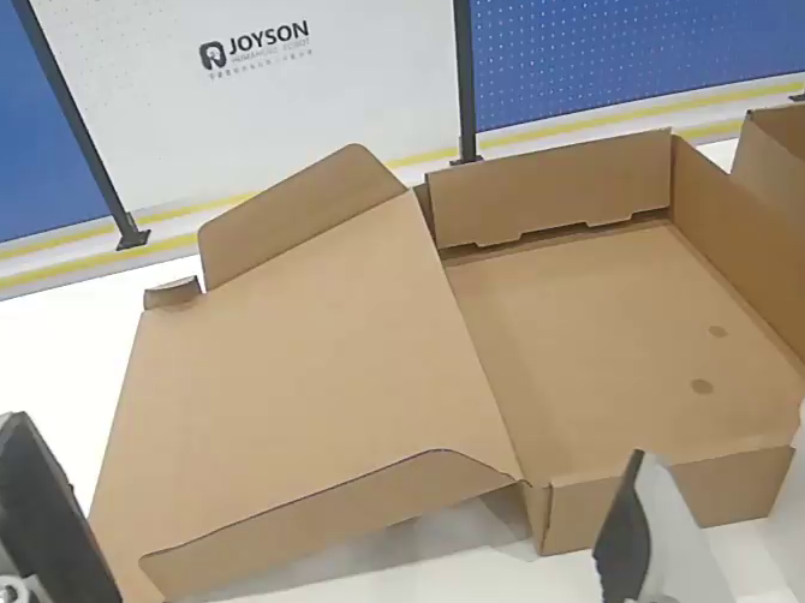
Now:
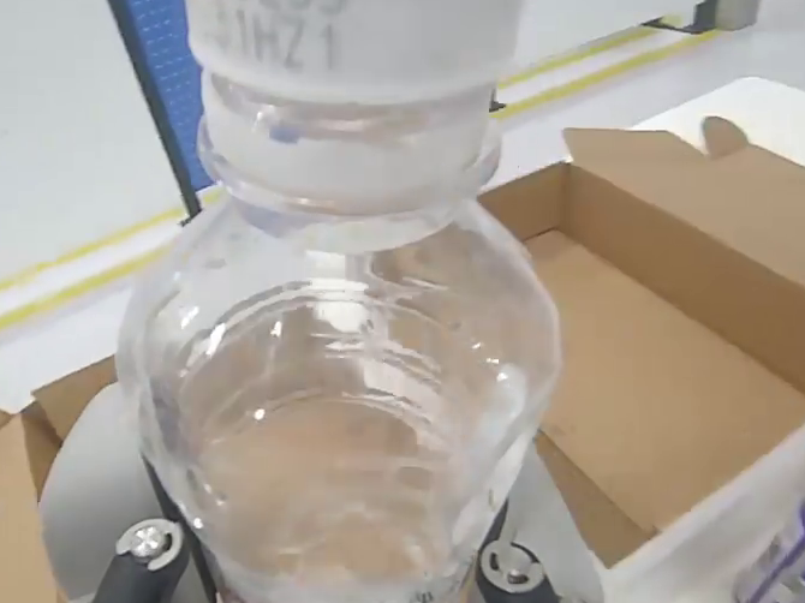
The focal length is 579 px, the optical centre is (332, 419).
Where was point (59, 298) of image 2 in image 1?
hidden
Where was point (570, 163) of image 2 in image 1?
out of view
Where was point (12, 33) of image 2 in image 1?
out of view
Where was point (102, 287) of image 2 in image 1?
hidden
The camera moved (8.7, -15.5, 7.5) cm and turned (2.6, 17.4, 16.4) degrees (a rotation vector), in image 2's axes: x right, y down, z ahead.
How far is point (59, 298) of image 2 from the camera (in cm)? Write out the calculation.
Match in image 1: hidden, so can't triangulate
Depth by eye ≈ 218.1 cm
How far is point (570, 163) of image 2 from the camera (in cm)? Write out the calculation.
Match in image 1: out of view, so can't triangulate
Depth by eye ≈ 50.2 cm
